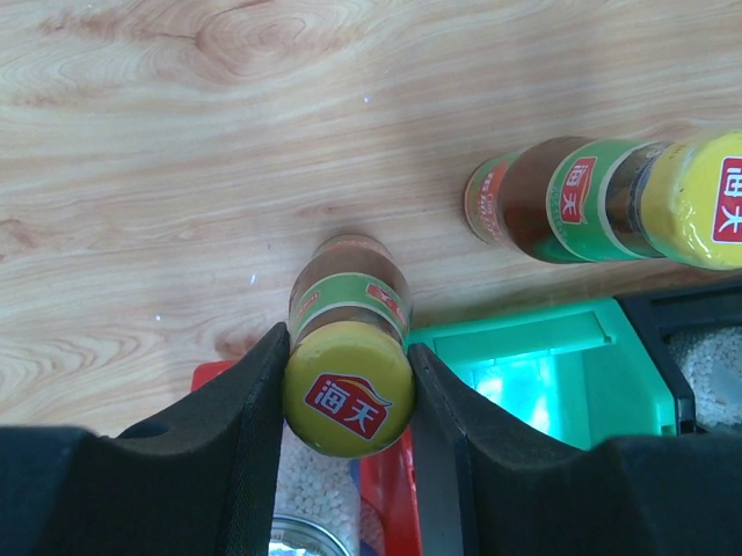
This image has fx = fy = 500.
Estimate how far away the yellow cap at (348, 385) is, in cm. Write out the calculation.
True size ≈ 3.3 cm
Opposite edges: (348, 321), (348, 456)
Size in pixels = 456 − 321 = 135 px
Depth = focal length × true size / size in pixels = 500 × 3.3 / 135 = 12.2 cm
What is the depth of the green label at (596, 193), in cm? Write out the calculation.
True size ≈ 3.9 cm
Opposite edges: (594, 261), (598, 140)
Size in pixels = √((598 − 594)² + (261 − 140)²) = 121 px
Depth = focal length × true size / size in pixels = 500 × 3.9 / 121 = 16.1 cm
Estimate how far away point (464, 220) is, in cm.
30.1
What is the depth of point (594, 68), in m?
0.287
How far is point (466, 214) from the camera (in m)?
0.281
